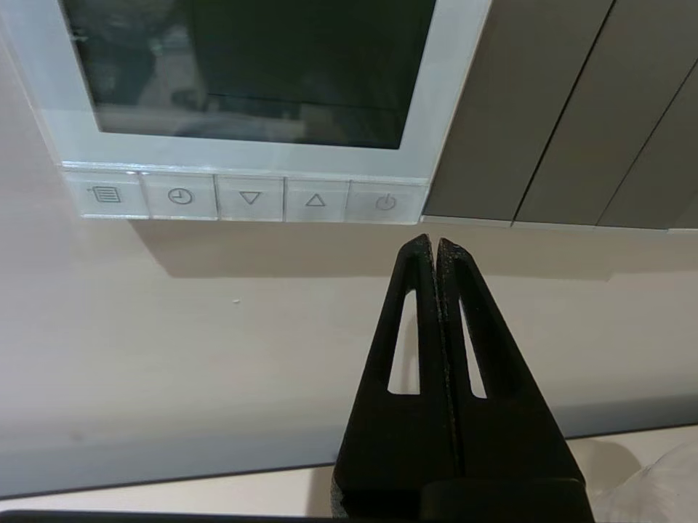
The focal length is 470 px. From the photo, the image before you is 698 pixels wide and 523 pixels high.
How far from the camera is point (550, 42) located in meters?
0.100

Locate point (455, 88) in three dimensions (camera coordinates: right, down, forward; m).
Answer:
(0.024, -0.038, 0.103)

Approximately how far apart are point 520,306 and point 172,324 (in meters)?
0.143

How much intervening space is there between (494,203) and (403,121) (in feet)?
0.134

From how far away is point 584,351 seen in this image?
0.796ft

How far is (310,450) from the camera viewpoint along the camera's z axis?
0.985 feet

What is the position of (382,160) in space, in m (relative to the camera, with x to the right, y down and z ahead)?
(0.008, -0.025, 0.116)

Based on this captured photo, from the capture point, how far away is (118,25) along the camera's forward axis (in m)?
0.090

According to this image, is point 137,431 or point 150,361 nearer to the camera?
point 150,361

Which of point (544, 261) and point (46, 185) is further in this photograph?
point (544, 261)

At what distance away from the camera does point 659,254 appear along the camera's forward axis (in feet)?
0.602

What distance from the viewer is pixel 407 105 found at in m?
0.106

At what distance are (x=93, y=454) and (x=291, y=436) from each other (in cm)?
10.6

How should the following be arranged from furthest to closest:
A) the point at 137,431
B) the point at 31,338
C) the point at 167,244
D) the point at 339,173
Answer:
the point at 137,431 > the point at 31,338 > the point at 167,244 > the point at 339,173

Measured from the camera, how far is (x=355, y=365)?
0.228 m

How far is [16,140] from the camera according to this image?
0.124 metres

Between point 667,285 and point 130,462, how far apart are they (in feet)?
0.993
